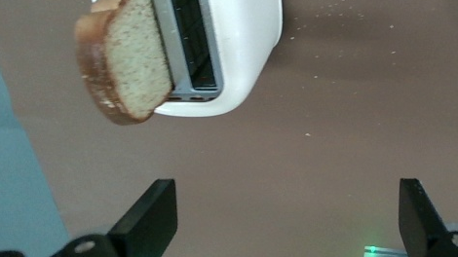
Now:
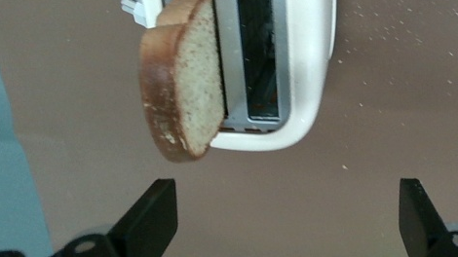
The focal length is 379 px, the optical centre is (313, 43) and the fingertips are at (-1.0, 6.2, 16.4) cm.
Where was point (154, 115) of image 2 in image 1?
[91, 85]
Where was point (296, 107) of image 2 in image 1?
[229, 77]
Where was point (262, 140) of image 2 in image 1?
[204, 107]
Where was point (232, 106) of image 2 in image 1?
[177, 79]
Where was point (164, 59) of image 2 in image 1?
[94, 39]
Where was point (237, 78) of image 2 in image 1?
[177, 54]
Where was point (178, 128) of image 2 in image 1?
[114, 94]
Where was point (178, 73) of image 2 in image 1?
[110, 50]
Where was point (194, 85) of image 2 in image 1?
[131, 60]
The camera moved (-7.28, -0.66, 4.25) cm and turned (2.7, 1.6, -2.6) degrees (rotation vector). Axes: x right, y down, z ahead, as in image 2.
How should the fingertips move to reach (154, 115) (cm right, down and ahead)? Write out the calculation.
Same point in image 1: (91, 85)
Lens distortion: small
With the camera's turn undone = (91, 85) rotated by (-2.7, -1.6, 2.6) degrees = (73, 93)
Parallax in x = 73 − 154 = -81 px
Pixels from centre = 73 − 313 = -240 px
Depth = (focal length × move right − pixels from centre × move ahead) / parallax = (379 × (-7.28) − (-240) × 4.25) / (-81) = (-2759.12 − (-1020)) / (-81) = -1739.12 / (-81) = 21.5 cm
Right of the camera = (x − centre x) × depth / focal length = (154 − 313) × 21.5 / 379 = -9.0 cm
Down from the camera = (y − centre y) × depth / focal length = (115 − 43) × 21.5 / 379 = 4.1 cm
Offset = (right, down, depth) − fingertips = (-9.0, 4.1, 21.5) − (-1.0, 6.2, 16.4) = (-8.0, -2.1, 5.1) cm
Between the fingers? no
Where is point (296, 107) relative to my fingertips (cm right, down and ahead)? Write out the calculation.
Same point in image 1: (229, 77)
Lens distortion: small
With the camera's turn undone = (229, 77) rotated by (-2.7, -1.6, 2.6) degrees = (215, 91)
Parallax in x = 215 − 296 = -81 px
Pixels from centre = 215 − 313 = -98 px
Depth = (focal length × move right − pixels from centre × move ahead) / parallax = (379 × (-7.28) − (-98) × 4.25) / (-81) = (-2759.12 − (-416.5)) / (-81) = -2342.62 / (-81) = 28.9 cm
Right of the camera = (x − centre x) × depth / focal length = (296 − 313) × 28.9 / 379 = -1.3 cm
Down from the camera = (y − centre y) × depth / focal length = (107 − 43) × 28.9 / 379 = 4.9 cm
Offset = (right, down, depth) − fingertips = (-1.3, 4.9, 28.9) − (-1.0, 6.2, 16.4) = (-0.3, -1.3, 12.5) cm
Between the fingers? no
